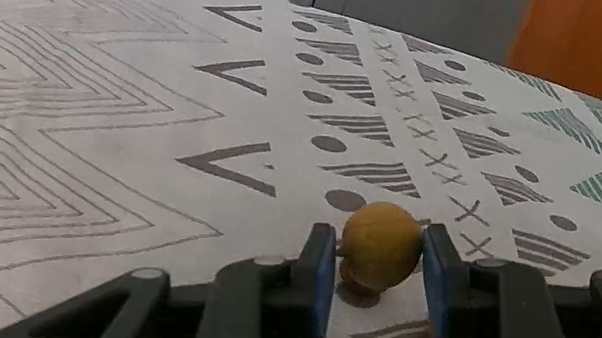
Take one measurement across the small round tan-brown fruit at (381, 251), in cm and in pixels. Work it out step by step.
Physical span ~ 2.6 cm
Opposite edges: (381, 202), (381, 291)
Apparent span = 291 - 202 = 89 px
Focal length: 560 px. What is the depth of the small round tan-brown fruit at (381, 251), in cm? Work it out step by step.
Depth = focal length * physical span / apparent span = 560 * 2.6 / 89 = 16.4 cm
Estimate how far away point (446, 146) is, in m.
0.327
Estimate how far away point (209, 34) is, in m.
0.341
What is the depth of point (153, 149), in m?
0.230
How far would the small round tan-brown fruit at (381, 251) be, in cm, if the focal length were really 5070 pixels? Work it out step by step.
Depth = focal length * physical span / apparent span = 5070 * 2.6 / 89 = 148.1 cm
